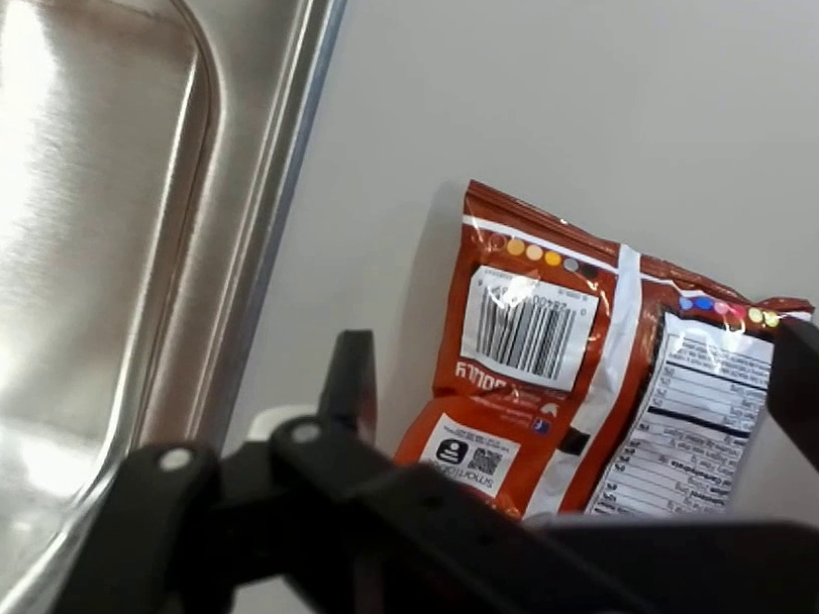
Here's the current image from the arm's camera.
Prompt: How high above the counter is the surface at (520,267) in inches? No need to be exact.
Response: 1 inch

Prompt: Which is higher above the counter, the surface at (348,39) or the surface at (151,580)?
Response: the surface at (151,580)

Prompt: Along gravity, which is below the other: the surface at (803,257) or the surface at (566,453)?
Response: the surface at (803,257)

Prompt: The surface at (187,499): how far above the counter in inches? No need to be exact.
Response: 7 inches

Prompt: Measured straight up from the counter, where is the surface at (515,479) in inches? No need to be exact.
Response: 1 inch

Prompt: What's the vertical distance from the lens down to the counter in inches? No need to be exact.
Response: 10 inches

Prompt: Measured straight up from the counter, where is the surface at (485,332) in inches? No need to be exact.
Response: 1 inch

